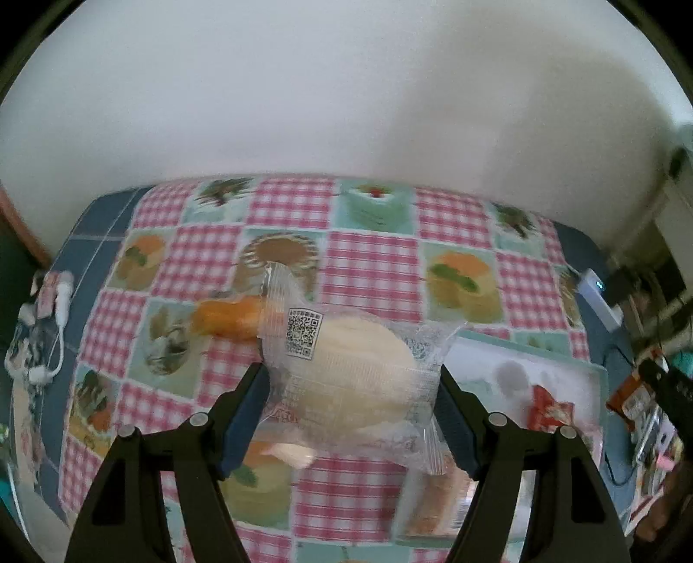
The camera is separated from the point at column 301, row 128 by 0.334 metres.
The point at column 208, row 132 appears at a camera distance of 0.336 metres.
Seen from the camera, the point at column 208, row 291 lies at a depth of 0.305 metres.
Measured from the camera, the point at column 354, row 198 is 0.363 metres away.
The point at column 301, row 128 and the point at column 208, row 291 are 0.266 metres apart.
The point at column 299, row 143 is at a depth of 0.356 metres.
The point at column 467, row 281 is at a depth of 0.322 metres.
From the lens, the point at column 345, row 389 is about 0.095 metres away.
